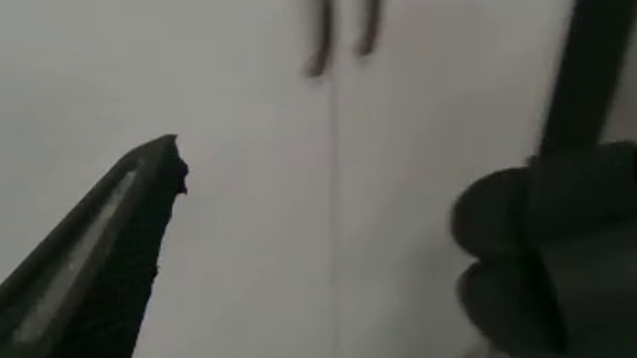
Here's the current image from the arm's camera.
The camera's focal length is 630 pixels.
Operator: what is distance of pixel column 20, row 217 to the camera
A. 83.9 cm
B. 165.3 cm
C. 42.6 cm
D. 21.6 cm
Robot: D. 21.6 cm
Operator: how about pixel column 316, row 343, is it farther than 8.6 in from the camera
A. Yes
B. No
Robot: A. Yes
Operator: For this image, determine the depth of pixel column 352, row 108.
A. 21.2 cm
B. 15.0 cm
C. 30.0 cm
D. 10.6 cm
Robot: C. 30.0 cm
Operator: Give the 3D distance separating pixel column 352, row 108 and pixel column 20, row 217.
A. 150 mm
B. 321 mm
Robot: A. 150 mm
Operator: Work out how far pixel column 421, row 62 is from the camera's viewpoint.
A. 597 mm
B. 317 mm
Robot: B. 317 mm
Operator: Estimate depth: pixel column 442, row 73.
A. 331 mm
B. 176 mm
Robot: A. 331 mm
